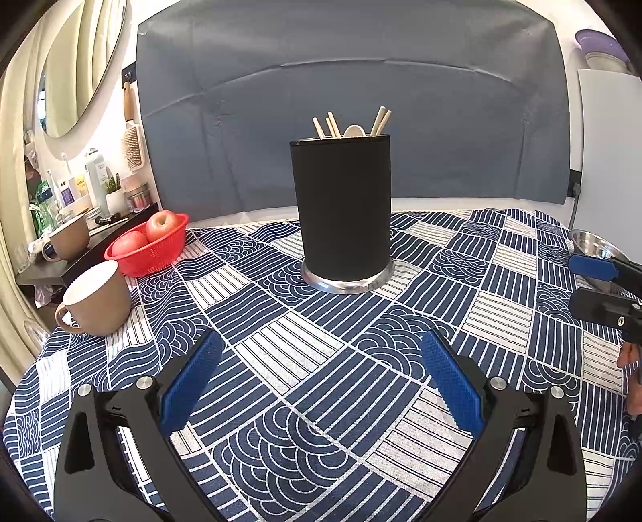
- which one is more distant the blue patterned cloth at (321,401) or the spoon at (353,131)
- I'd go with the spoon.
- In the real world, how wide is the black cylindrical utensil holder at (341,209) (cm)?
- roughly 9.8 cm
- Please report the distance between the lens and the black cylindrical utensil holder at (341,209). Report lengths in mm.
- I'd say 229 mm.
